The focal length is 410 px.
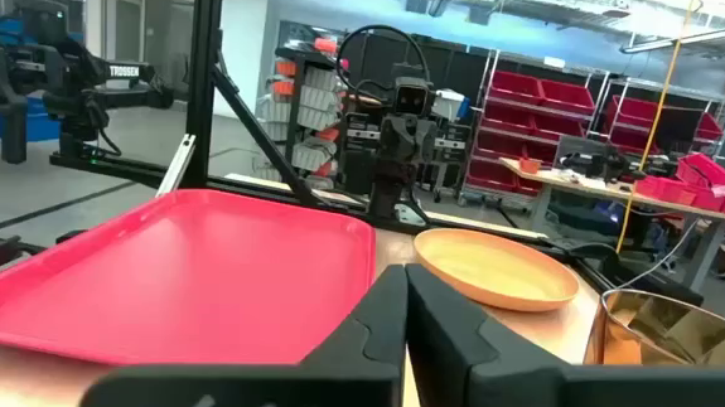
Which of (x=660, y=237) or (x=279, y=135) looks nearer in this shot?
(x=279, y=135)

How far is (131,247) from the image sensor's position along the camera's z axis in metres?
0.506

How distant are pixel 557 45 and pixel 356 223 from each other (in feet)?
15.534

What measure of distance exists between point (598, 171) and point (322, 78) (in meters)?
1.814

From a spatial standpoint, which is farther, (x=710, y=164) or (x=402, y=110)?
(x=710, y=164)

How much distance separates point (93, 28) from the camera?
462.9cm

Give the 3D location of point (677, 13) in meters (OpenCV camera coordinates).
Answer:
(3.087, -1.865, 3.977)

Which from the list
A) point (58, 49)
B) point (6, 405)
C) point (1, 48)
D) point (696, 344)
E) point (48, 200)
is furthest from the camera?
point (48, 200)

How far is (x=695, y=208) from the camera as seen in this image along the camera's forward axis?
2.235m

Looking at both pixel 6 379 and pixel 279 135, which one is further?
pixel 279 135

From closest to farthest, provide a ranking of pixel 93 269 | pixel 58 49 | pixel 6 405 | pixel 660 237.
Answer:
pixel 6 405 → pixel 93 269 → pixel 58 49 → pixel 660 237

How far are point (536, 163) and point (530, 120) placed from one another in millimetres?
1611

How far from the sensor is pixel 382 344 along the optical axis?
6.2 centimetres

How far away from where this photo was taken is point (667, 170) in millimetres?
2699

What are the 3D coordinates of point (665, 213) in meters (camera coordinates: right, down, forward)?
(2.471, 0.082, 3.289)

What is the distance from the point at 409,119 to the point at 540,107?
3.789 m

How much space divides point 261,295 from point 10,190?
10.131 feet

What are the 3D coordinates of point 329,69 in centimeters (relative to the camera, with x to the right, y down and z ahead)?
(-20.8, -84.6, 258.8)

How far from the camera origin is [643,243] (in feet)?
11.094

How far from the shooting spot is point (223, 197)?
70.4 centimetres

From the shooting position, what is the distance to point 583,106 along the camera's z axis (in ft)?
12.734

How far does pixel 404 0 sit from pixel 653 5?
253.2 centimetres

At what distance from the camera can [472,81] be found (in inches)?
163.25
